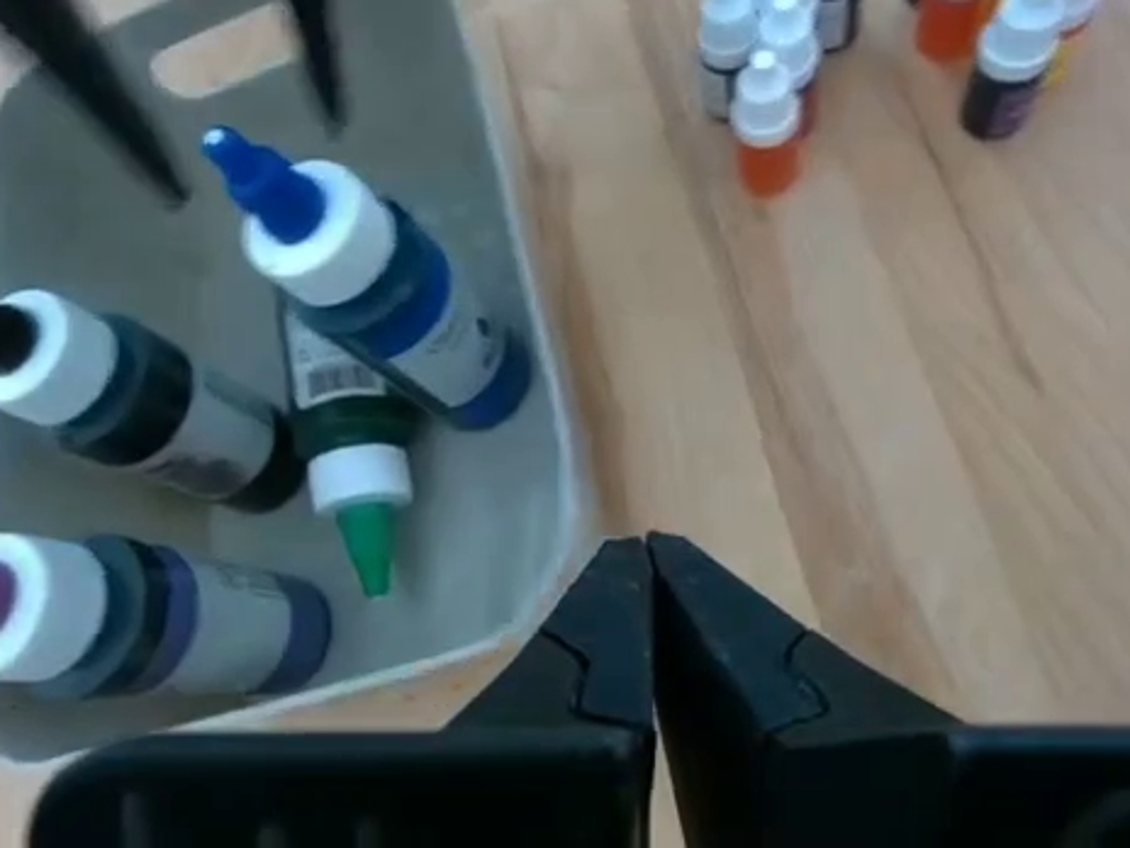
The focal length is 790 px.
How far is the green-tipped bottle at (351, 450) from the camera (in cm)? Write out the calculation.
Actual span: about 2.9 cm
Edge pixels: (305, 456), (409, 444)
Apparent span = sqrt((409 - 305)^2 + (456 - 444)^2) = 105 px
Distance from the camera = focal length * actual span / apparent span = 790 * 2.9 / 105 = 21.8 cm
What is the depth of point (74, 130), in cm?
24.9
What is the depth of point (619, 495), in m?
0.225
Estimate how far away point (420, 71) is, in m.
0.262
